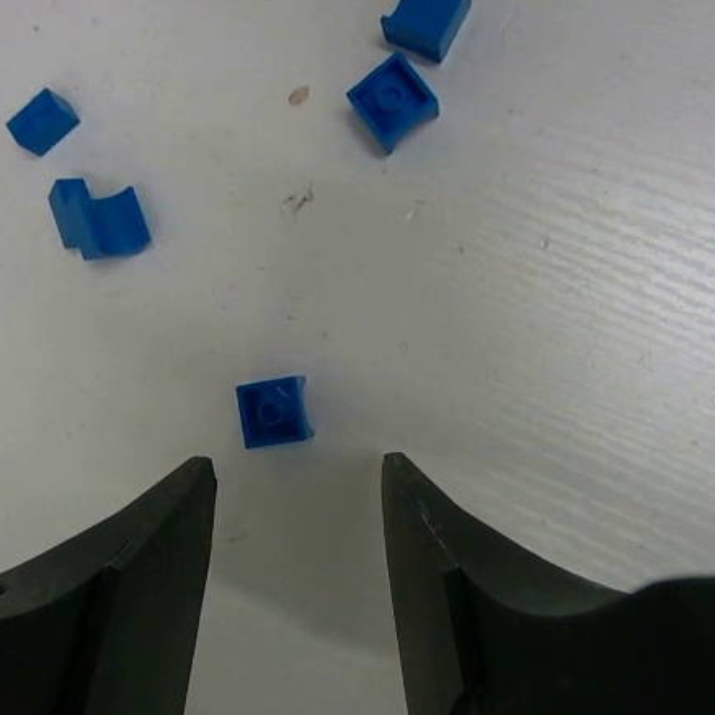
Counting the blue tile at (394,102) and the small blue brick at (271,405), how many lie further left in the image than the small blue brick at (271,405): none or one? none
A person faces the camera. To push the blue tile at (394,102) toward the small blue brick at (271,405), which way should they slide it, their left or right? right
